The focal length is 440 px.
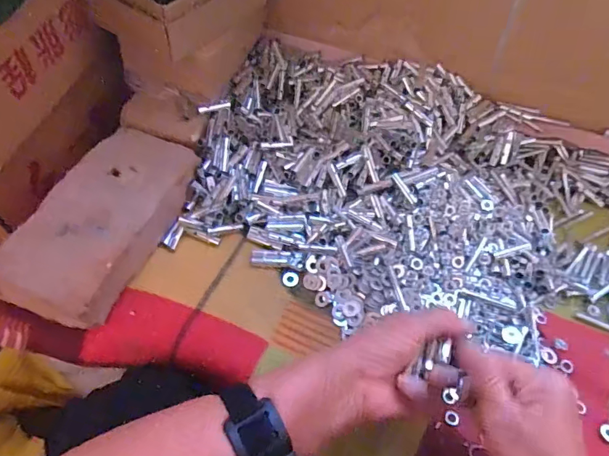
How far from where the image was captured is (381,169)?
54.1 centimetres

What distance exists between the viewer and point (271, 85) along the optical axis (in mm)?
637

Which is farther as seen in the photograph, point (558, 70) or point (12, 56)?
point (558, 70)

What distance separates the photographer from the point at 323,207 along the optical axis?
52.9 centimetres

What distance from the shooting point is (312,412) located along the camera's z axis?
319 millimetres

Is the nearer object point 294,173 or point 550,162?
point 294,173

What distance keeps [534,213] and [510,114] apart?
0.161 meters

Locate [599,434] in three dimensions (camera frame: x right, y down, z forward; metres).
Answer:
(0.268, 0.188, 0.401)

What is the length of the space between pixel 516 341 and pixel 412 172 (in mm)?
221

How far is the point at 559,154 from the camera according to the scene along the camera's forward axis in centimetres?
60.9

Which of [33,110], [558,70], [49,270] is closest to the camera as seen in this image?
[49,270]

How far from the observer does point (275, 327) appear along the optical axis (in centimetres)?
46.2

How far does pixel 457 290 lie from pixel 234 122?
1.106 ft

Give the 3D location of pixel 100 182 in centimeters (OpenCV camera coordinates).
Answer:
(-21.9, -4.9, 48.4)

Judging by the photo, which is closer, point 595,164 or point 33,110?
point 33,110

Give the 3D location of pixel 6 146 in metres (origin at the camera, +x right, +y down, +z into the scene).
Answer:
(-0.293, -0.081, 0.444)

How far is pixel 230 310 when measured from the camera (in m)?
0.462

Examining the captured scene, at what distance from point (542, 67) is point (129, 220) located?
537 mm

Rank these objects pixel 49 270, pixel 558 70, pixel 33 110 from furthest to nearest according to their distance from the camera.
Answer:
pixel 558 70
pixel 33 110
pixel 49 270

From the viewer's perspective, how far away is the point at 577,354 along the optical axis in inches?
17.66

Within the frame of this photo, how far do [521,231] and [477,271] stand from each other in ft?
0.243

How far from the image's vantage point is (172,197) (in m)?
0.506

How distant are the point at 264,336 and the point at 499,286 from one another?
0.260m
